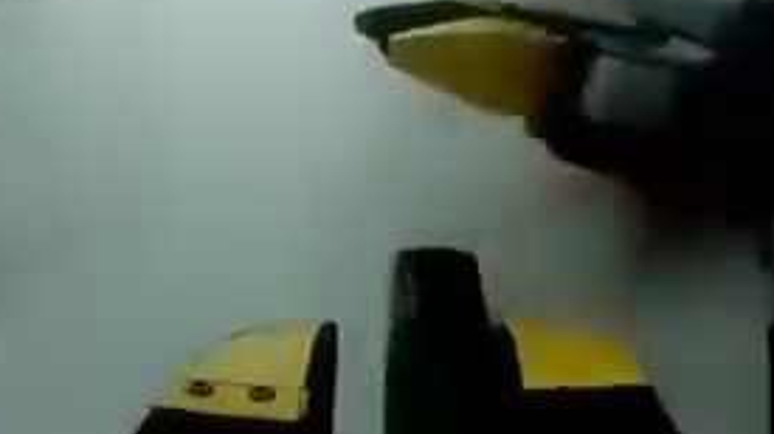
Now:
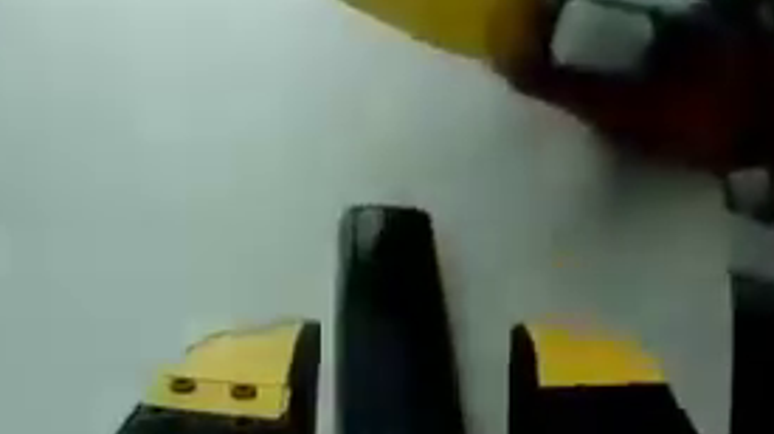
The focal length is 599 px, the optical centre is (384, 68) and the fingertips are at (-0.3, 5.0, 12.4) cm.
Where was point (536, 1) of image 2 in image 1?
[565, 60]
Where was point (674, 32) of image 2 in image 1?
[694, 82]
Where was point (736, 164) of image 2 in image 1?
[767, 216]
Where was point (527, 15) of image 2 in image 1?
[557, 73]
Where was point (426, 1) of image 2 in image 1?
[465, 64]
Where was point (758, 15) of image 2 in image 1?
out of view
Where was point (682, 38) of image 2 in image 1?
[702, 87]
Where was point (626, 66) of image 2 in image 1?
[653, 118]
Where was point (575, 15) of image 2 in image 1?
[602, 72]
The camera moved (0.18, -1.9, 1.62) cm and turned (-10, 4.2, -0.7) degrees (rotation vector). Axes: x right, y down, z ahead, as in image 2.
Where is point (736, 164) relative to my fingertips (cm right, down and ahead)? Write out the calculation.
In image 1: (767, 216)
Lens distortion: too large to triangulate
Estimated depth ≈ 26.0 cm
Right of the camera ≈ 17.6 cm
Down from the camera ≈ 4.8 cm
From the fingertips = (right, down, depth) − fingertips = (17.6, 4.8, 26.0) − (-0.3, 5.0, 12.4) = (17.9, -0.2, 13.6) cm
Is that point where the fingertips would close? no
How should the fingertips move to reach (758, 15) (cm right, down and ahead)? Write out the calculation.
In image 1: out of view, so can't triangulate
Estimated depth ≈ 21.5 cm
Right of the camera ≈ 15.7 cm
Down from the camera ≈ -2.2 cm
From the fingertips = (right, down, depth) − fingertips = (15.7, -2.2, 21.5) − (-0.3, 5.0, 12.4) = (16.0, -7.2, 9.1) cm
Is that point where the fingertips would close? no
